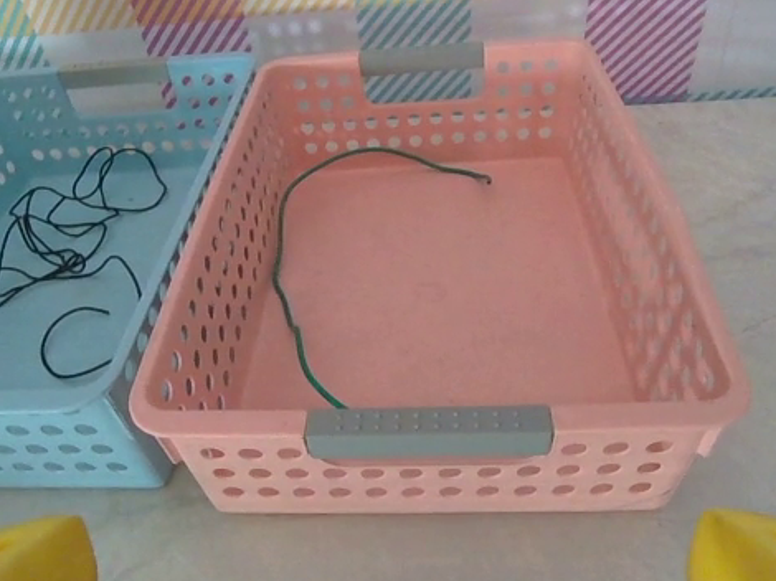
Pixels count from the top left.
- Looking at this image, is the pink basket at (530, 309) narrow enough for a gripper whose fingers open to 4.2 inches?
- No
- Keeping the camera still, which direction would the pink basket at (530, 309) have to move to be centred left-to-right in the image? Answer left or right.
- Left
